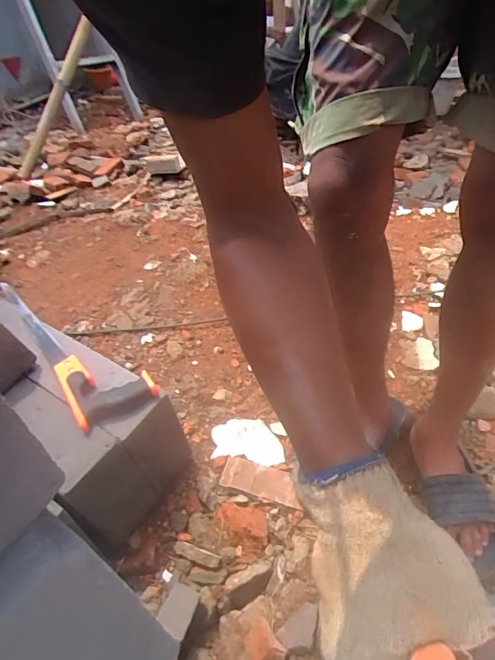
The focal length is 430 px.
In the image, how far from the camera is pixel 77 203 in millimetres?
1929

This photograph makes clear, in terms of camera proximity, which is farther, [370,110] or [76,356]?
[76,356]

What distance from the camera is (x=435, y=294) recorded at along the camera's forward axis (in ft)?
3.535

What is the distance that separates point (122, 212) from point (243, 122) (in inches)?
60.17

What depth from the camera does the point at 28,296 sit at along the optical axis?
1251 millimetres

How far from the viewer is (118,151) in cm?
240.4

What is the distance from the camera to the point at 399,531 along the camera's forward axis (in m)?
0.236

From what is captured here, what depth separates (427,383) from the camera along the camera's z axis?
0.900 meters

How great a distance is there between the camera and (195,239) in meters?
1.388

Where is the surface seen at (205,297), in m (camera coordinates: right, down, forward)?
(-0.111, -0.085, 1.145)

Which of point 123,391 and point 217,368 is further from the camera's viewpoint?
point 217,368

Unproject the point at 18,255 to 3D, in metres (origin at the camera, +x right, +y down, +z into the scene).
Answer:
(-0.785, -0.256, 1.491)

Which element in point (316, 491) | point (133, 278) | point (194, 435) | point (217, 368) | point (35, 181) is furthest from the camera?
point (35, 181)

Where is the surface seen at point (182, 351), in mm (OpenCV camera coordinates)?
(-153, 50, 1016)

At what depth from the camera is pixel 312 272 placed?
13.39 inches

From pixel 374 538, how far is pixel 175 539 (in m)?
0.565

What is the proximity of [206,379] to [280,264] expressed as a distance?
64.9 centimetres

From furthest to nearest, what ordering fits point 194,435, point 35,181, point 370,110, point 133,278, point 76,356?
point 35,181 → point 133,278 → point 194,435 → point 76,356 → point 370,110

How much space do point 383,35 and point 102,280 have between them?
103.2cm

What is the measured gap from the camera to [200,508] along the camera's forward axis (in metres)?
0.736

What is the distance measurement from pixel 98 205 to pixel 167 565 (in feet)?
5.176

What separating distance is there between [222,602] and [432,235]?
3.649 feet

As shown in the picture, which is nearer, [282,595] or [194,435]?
[282,595]
